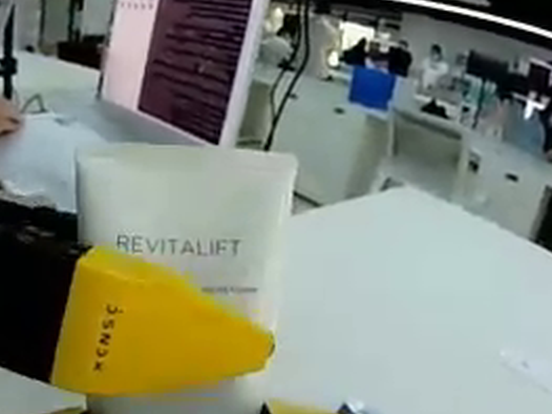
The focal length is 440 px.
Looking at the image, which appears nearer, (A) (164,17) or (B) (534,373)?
(B) (534,373)

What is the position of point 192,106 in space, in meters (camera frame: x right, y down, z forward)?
(-0.105, -0.130, 0.554)

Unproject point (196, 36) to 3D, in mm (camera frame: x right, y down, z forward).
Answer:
(-96, -220, 539)

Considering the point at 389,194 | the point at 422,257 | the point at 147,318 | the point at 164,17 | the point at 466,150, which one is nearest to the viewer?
the point at 147,318

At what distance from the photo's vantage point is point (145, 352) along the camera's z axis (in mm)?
83

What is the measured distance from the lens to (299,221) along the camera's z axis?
81.2 cm

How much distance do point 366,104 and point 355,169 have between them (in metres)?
0.493

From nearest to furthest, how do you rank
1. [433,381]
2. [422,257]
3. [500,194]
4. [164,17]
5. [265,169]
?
[265,169]
[433,381]
[164,17]
[422,257]
[500,194]

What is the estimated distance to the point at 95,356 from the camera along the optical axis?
3.11 inches

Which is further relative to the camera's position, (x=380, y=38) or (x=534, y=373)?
(x=380, y=38)

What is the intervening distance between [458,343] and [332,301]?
0.605 ft

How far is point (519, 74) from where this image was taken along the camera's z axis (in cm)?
497.2

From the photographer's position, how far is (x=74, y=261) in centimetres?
7.6

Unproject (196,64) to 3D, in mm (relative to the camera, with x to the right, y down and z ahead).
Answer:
(-97, -184, 545)

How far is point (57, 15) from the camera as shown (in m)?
4.687

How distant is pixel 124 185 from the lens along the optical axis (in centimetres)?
10.6

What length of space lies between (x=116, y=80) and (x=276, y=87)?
250.5 centimetres

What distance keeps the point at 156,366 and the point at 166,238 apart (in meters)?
0.034

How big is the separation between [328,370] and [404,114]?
186.6 centimetres

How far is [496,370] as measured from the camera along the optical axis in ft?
1.623

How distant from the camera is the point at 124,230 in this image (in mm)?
106

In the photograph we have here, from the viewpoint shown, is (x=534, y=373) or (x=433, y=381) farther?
(x=534, y=373)

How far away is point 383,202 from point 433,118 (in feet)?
3.862
